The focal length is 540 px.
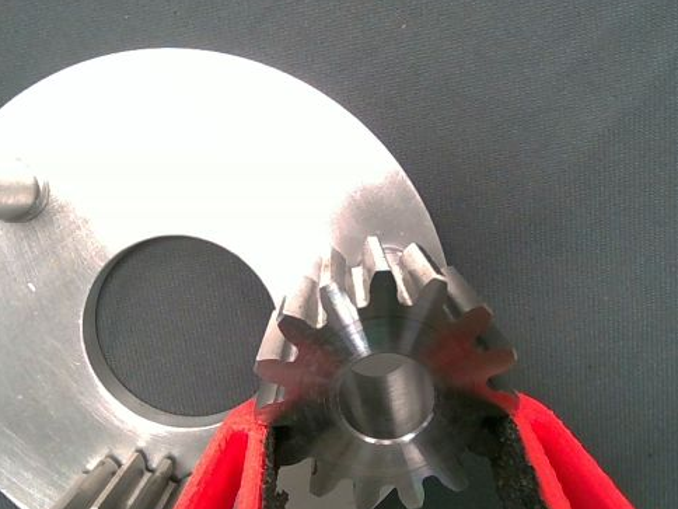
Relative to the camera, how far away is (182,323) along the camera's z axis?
0.138m

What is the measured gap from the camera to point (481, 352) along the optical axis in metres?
0.078

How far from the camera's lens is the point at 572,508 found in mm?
71

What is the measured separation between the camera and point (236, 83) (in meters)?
0.125

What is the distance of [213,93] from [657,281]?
0.118 m

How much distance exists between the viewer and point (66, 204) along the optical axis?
0.128 m

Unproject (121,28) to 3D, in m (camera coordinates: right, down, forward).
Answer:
(-0.051, -0.053, 0.129)

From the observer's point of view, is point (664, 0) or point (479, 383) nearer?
point (479, 383)

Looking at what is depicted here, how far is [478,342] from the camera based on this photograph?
0.078 m

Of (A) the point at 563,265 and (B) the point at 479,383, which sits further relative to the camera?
(A) the point at 563,265

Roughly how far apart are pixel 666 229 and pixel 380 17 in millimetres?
87

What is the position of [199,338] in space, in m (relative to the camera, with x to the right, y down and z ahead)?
(-0.036, 0.022, 0.139)

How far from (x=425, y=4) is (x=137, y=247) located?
9.0cm

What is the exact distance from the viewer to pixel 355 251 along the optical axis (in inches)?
5.05

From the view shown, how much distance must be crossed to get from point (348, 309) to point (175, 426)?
82mm

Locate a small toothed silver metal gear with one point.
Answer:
[385, 386]

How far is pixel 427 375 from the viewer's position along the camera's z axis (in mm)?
79

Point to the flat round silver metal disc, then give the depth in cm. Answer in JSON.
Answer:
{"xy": [161, 205], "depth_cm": 12.8}

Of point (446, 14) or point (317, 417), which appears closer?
point (317, 417)
